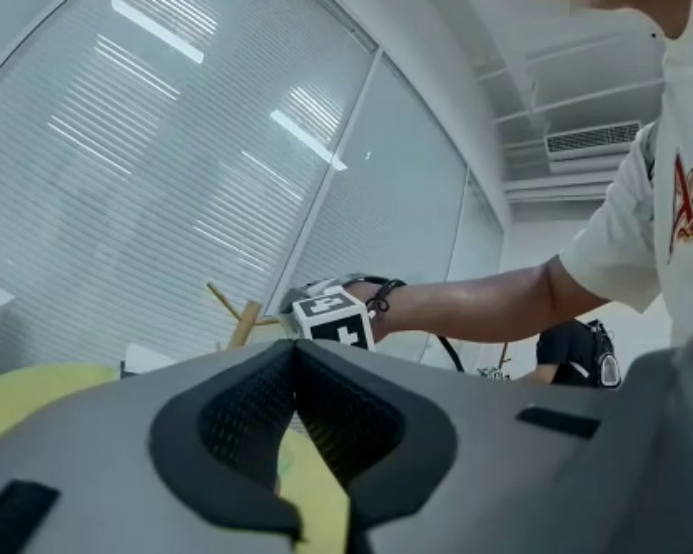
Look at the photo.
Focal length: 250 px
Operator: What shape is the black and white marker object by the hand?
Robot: a cube
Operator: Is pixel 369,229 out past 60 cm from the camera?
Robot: yes
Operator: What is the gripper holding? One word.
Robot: Nothing
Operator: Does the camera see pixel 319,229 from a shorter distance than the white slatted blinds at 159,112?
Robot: no
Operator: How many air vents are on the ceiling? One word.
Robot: One
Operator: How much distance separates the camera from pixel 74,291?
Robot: 42.2 cm
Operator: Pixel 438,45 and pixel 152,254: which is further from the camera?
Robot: pixel 438,45
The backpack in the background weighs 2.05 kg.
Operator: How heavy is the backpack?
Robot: 2.05 kg
